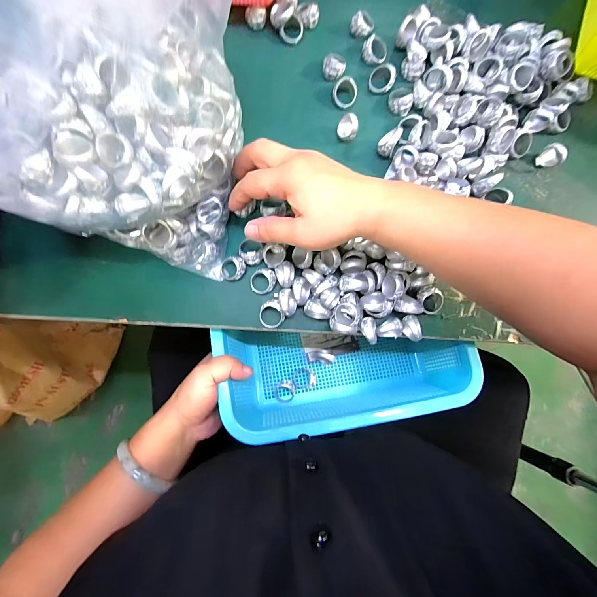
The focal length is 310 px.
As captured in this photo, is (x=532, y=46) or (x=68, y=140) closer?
(x=68, y=140)

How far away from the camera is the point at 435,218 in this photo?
0.675 ft

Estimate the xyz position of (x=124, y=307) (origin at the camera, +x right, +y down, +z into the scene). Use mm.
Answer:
(-166, 9, 287)

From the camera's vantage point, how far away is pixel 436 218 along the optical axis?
0.674ft

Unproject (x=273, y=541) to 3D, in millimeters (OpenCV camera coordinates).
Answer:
(-14, 130, 158)

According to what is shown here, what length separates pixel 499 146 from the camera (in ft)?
1.02

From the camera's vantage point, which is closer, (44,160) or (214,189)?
(44,160)

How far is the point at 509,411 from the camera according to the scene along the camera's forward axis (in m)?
0.49

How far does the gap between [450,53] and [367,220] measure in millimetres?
234

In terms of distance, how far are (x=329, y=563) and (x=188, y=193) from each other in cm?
25.3

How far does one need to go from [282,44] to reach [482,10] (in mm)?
226

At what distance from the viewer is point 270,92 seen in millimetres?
322

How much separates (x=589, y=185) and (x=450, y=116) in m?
0.16

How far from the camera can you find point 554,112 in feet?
1.03

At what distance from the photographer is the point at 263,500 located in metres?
0.18

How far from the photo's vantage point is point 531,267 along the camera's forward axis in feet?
0.62

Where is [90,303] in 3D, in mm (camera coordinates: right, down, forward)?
(-197, 5, 284)

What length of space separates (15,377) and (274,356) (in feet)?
2.20

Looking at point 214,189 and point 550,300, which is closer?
point 550,300

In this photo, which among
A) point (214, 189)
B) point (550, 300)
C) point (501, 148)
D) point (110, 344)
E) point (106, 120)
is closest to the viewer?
point (550, 300)

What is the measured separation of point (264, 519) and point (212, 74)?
0.33 m

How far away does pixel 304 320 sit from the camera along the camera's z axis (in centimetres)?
29.6

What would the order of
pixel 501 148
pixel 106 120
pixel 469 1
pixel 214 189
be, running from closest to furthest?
pixel 106 120 < pixel 214 189 < pixel 501 148 < pixel 469 1
